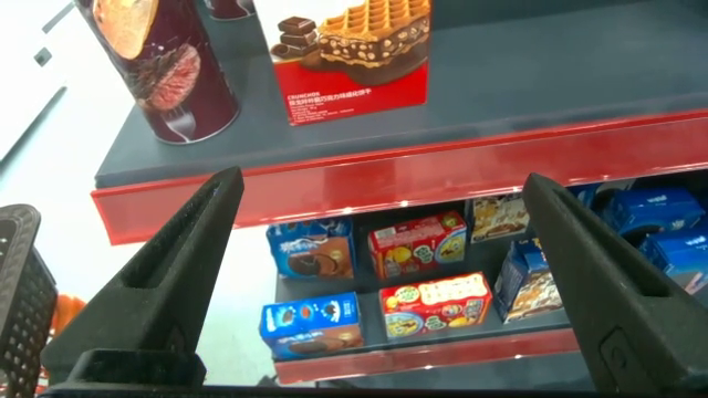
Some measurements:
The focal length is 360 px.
does point (x=483, y=25) sit closer to the lens than the maroon can seen at (x=166, y=72) does
(yes/no)
no
Figure out whether the wafer box seen at (x=349, y=55) or point (x=408, y=285) is nearer the camera.
the wafer box seen at (x=349, y=55)
Point (x=395, y=136) closer than 10 cm to the lens? (yes/no)
no
Point (x=646, y=169) is less than 60 cm from camera, true? (yes/no)
yes
how about point (x=166, y=100), is it farther than 33 cm from the camera
(yes/no)
no
